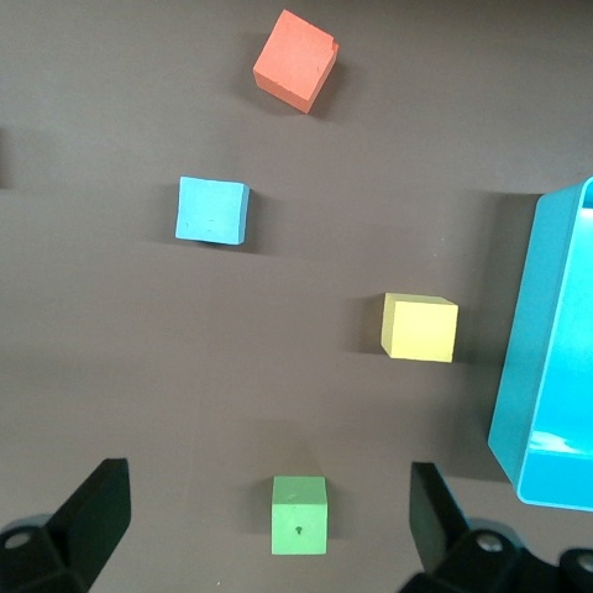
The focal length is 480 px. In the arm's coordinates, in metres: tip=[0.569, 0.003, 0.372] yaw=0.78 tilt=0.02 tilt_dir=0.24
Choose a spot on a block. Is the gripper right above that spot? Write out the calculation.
Block: at (295, 62)
Where the gripper would land: (288, 309)
Gap right in the picture ≈ 0.012 m
Gap up in the picture ≈ 0.247 m
Picture right, in the arm's axes = (cos(yaw), sin(yaw)) = (cos(0.78), sin(0.78)) = (0.711, 0.703)
Picture up, in the arm's axes = (-sin(yaw), cos(yaw)) = (-0.703, 0.711)
Move = gap right * picture right + gap up * picture up = 0.012 * (0.711, 0.703) + 0.247 * (-0.703, 0.711) = (-0.165, 0.184) m
Target = tip + move = (0.569, 0.003) + (-0.165, 0.184) = (0.404, 0.187) m
Length of the move = sqrt((-0.165)^2 + 0.184^2) = 0.247 m
Lined up (within 0.02 m)? 0.247 >= 0.02, so no
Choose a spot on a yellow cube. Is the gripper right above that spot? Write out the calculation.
Yellow cube: at (419, 324)
Where the gripper would land: (288, 309)
Gap right in the picture ≈ 0.132 m
Gap up in the picture ≈ -0.007 m
Picture right, in the arm's axes = (cos(yaw), sin(yaw)) = (cos(0.78), sin(0.78)) = (0.711, 0.703)
Picture up, in the arm's axes = (-sin(yaw), cos(yaw)) = (-0.703, 0.711)
Move = gap right * picture right + gap up * picture up = 0.132 * (0.711, 0.703) + (-0.007) * (-0.703, 0.711) = (0.099, 0.088) m
Target = tip + move = (0.569, 0.003) + (0.099, 0.088) = (0.668, 0.091) m
Length of the move = sqrt(0.099^2 + 0.088^2) = 0.132 m
Lined up (within 0.02 m)? 0.132 >= 0.02, so no
